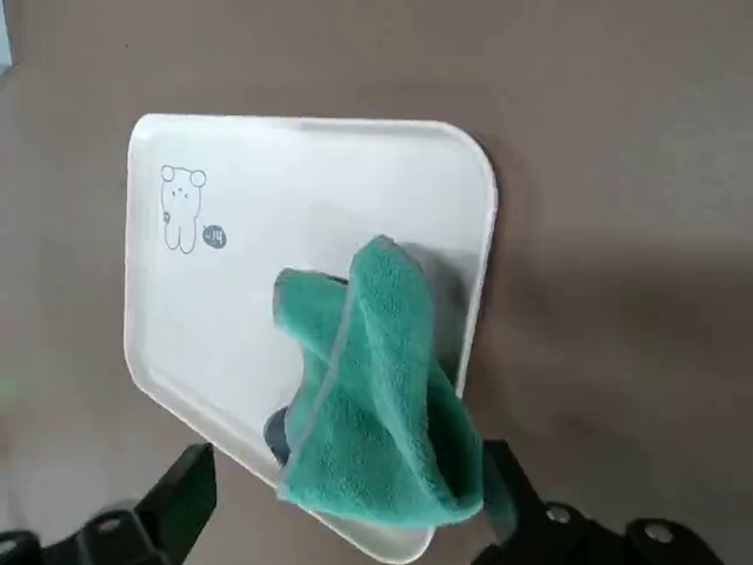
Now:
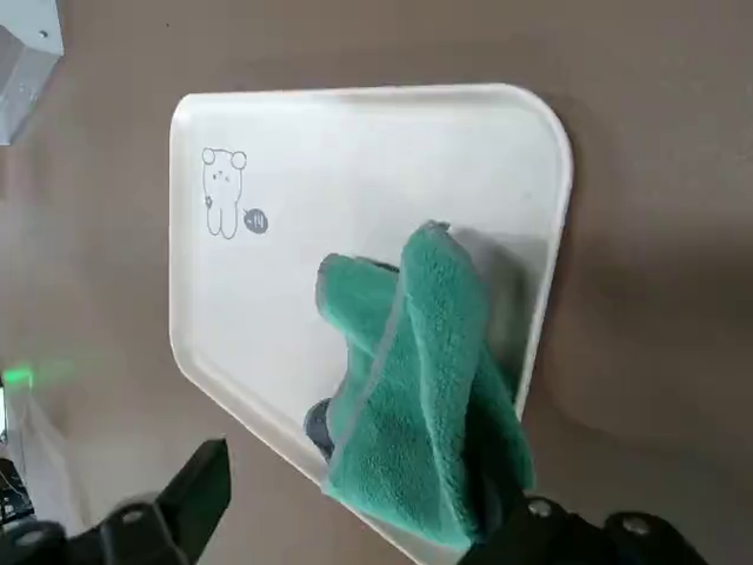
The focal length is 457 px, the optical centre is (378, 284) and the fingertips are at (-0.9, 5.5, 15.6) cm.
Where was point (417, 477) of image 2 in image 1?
[371, 468]
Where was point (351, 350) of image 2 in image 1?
[306, 357]
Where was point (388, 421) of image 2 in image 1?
[342, 422]
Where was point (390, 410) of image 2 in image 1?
[343, 411]
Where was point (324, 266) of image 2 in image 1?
[280, 279]
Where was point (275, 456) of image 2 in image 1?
[235, 464]
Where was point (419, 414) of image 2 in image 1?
[372, 412]
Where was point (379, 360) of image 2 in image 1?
[333, 365]
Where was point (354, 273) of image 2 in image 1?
[308, 285]
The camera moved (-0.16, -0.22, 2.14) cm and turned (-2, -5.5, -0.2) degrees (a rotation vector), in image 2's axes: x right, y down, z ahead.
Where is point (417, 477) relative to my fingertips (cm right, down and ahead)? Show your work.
Match in image 1: (371, 468)
Lens distortion: small
With the camera's turn undone = (371, 468) rotated by (2, 5.5, 0.2) degrees = (414, 450)
Disparity in y = 450 − 477 = -27 px
Pixels from centre = 450 − 284 = 166 px
Depth = (focal length × move down − pixels from centre × move ahead) ÷ disparity = (457 × (-0.22) − 166 × 2.14) ÷ (-27) = (-100.54 − 355.24) ÷ (-27) = -455.78 ÷ (-27) = 16.9 cm
Right of the camera = (x − centre x) × depth ÷ focal length = (417 − 378) × 16.9 ÷ 457 = 1.4 cm
Down from the camera = (y − centre y) × depth ÷ focal length = (477 − 284) × 16.9 ÷ 457 = 7.1 cm
From the fingertips = (right, down, depth) − fingertips = (1.4, 7.1, 16.9) − (-0.9, 5.5, 15.6) = (2.3, 1.6, 1.3) cm
Is that point where the fingertips would close? no
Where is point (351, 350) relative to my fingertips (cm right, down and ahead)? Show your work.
Match in image 1: (306, 357)
Lens distortion: small
With the camera's turn undone = (306, 357) rotated by (2, 5.5, 0.2) degrees = (350, 340)
Disparity in y = 340 − 350 = -10 px
Pixels from centre = 340 − 284 = 56 px
Depth = (focal length × move down − pixels from centre × move ahead) ÷ disparity = (457 × (-0.22) − 56 × 2.14) ÷ (-10) = (-100.54 − 119.84) ÷ (-10) = -220.38 ÷ (-10) = 22.0 cm
Right of the camera = (x − centre x) × depth ÷ focal length = (351 − 378) × 22.0 ÷ 457 = -1.3 cm
Down from the camera = (y − centre y) × depth ÷ focal length = (350 − 284) × 22.0 ÷ 457 = 3.2 cm
From the fingertips = (right, down, depth) − fingertips = (-1.3, 3.2, 22.0) − (-0.9, 5.5, 15.6) = (-0.4, -2.3, 6.4) cm
Is that point where the fingertips would close? no
